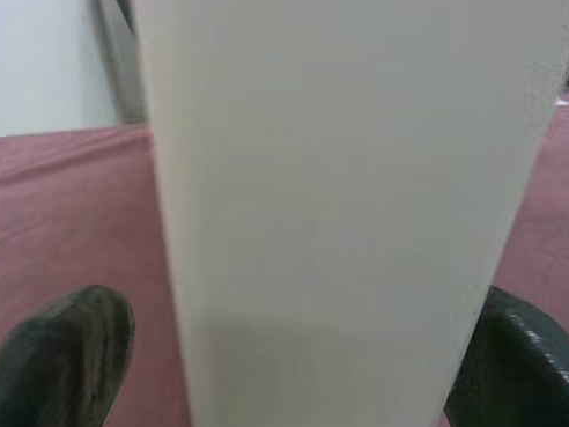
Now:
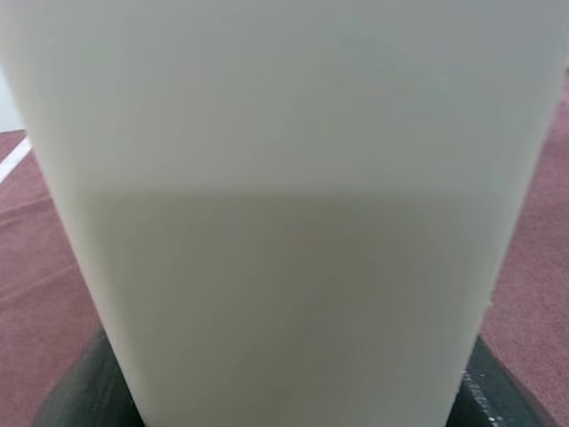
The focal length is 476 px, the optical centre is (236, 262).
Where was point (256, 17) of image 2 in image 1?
out of view
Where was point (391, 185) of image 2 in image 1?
out of view
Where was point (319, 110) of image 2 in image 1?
out of view
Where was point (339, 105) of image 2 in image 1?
out of view
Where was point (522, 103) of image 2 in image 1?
out of view
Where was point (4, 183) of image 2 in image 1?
out of view
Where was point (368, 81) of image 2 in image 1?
out of view
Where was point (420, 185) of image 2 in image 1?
out of view
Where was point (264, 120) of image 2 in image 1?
out of view
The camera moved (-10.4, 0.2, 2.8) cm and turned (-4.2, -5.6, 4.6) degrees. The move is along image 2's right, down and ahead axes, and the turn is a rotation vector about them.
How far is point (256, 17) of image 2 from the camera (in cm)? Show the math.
Same point in image 1: out of view, so can't triangulate
Depth ≈ 4.6 cm
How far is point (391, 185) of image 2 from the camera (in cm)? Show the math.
Same point in image 1: out of view, so can't triangulate
Depth ≈ 5.4 cm
